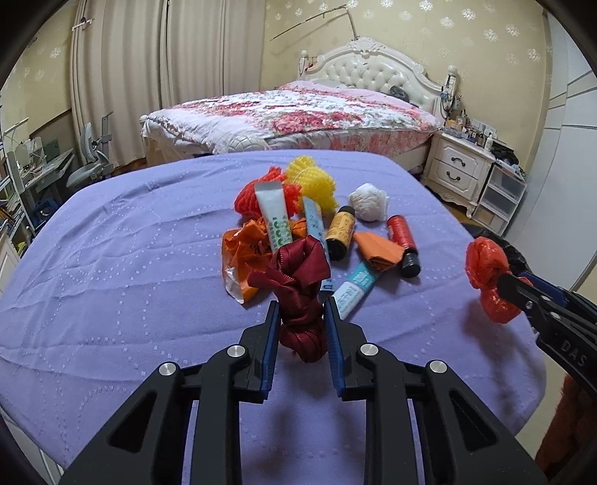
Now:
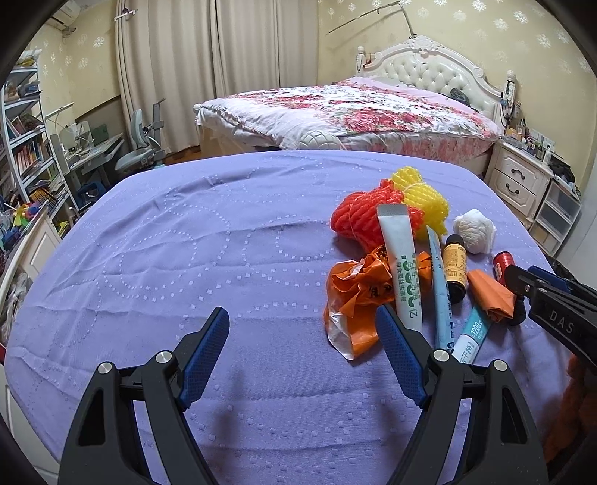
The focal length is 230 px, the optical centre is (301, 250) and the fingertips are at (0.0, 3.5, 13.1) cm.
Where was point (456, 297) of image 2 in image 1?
[339, 253]
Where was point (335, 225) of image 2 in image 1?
[237, 208]
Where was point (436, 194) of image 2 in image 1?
[323, 174]
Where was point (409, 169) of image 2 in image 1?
[303, 157]
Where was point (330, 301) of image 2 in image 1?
[224, 260]
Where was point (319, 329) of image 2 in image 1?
[221, 284]
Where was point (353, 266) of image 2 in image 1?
[238, 230]
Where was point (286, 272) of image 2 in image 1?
[200, 247]
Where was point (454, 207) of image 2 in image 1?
[354, 186]
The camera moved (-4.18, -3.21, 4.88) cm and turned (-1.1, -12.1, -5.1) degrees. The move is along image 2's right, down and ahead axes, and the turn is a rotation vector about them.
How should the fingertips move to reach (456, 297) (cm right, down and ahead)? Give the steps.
In image 1: (339, 253)
Lens distortion: too large to triangulate
Depth ≈ 14.2 cm
Right of the camera ≈ 11.7 cm
Down from the camera ≈ 3.6 cm
From the fingertips = (right, down, depth) - fingertips = (11.7, 3.6, 14.2) - (0.0, 3.5, 13.1) = (11.7, 0.1, 1.1) cm
Between the fingers? no
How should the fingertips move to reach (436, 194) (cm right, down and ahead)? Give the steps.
In image 1: (323, 174)
Lens distortion: too large to triangulate
Depth ≈ 17.9 cm
Right of the camera ≈ 12.3 cm
Down from the camera ≈ -5.1 cm
From the fingertips = (right, down, depth) - fingertips = (12.3, -5.1, 17.9) - (0.0, 3.5, 13.1) = (12.3, -8.6, 4.8) cm
Between the fingers? no
